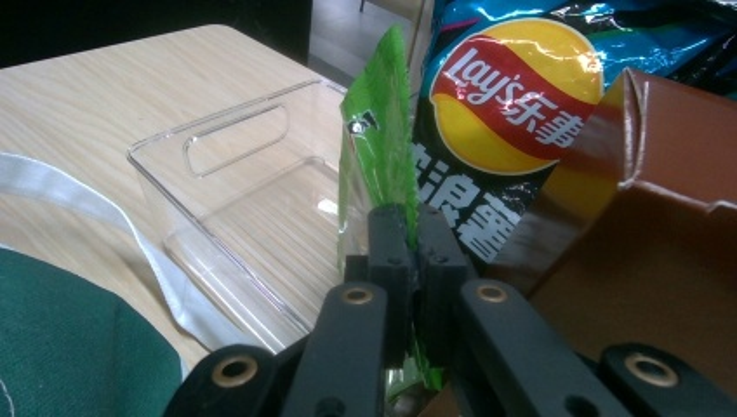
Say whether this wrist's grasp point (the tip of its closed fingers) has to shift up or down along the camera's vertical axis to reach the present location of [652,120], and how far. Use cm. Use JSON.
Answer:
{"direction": "up", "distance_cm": 2.1}

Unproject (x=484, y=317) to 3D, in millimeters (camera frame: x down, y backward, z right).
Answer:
(18, -63, 19)

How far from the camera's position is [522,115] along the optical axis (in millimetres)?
131

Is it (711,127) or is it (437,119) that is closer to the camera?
(711,127)

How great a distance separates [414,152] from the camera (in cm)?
15.4

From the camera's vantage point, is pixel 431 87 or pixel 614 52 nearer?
pixel 614 52

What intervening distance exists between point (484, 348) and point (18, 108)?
44.2 cm

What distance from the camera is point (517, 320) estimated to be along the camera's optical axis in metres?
0.062

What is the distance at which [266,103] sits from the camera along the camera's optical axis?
0.874ft

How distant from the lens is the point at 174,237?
9.69 inches

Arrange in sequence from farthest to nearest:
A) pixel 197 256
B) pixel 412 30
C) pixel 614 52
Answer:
1. pixel 412 30
2. pixel 197 256
3. pixel 614 52

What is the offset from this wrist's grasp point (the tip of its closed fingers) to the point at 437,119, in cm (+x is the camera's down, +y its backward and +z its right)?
(-4.2, -3.5, 1.8)

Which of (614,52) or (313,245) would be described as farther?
(313,245)

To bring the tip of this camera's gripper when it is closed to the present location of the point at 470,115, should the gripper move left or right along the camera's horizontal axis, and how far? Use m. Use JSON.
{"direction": "right", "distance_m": 0.029}

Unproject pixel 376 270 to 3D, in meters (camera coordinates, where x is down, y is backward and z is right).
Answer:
(0.012, -0.078, 0.002)

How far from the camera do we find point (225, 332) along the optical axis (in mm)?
220

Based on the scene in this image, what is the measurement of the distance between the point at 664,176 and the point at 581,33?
9.5 cm

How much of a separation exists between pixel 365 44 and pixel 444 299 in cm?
214.5

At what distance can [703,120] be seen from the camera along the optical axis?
63mm

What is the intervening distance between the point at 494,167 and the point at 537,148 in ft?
0.054

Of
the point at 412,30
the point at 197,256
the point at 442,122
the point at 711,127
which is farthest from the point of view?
the point at 412,30

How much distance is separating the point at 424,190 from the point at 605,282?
3.89 inches

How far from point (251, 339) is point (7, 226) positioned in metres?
0.187

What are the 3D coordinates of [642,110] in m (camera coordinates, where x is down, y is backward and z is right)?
(-0.017, -0.063, 0.046)

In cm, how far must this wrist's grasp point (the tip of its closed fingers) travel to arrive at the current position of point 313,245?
17.3

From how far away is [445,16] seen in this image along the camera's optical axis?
0.152 metres

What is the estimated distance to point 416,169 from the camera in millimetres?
155
